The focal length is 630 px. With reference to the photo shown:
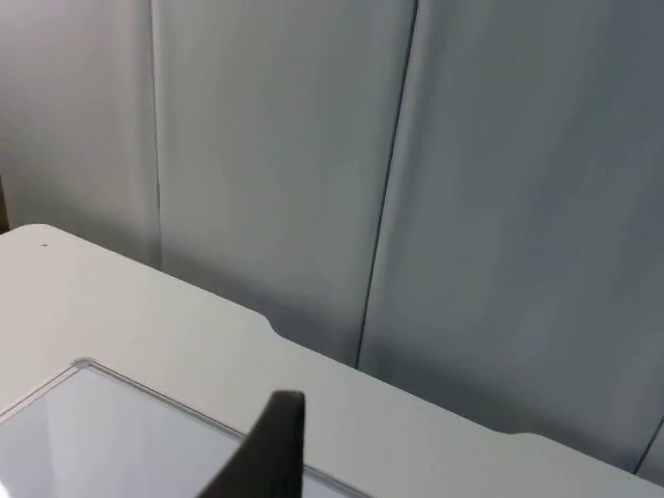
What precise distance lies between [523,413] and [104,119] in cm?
77.7

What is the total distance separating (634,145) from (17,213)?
1.12 metres

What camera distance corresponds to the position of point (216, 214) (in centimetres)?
99.2

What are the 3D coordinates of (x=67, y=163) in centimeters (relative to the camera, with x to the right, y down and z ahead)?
(-46.0, -18.2, 111.6)

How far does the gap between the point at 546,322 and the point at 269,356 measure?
37.1cm

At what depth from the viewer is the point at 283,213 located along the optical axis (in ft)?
3.03

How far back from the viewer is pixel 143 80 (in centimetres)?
94.2

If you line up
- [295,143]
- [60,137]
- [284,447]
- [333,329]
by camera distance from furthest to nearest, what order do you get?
[60,137] → [333,329] → [295,143] → [284,447]

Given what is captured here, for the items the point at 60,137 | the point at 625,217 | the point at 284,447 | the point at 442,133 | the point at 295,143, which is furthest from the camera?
the point at 60,137

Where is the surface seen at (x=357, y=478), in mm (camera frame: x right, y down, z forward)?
(30, 239, 718)

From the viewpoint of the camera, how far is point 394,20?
28.32 inches

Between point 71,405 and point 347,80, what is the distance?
0.51 metres

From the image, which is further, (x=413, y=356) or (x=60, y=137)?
(x=60, y=137)

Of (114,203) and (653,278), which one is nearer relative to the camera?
(653,278)

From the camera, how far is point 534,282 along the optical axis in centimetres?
76.9

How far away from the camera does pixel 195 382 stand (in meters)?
0.82

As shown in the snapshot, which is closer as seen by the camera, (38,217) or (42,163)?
(42,163)

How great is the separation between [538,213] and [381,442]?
13.02 inches

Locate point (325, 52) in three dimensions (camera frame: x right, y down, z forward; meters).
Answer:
(-0.007, -0.263, 0.778)

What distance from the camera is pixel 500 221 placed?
75.7 centimetres

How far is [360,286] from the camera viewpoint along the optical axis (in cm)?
90.7

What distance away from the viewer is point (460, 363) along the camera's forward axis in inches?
34.50

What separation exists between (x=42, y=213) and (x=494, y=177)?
0.89 metres
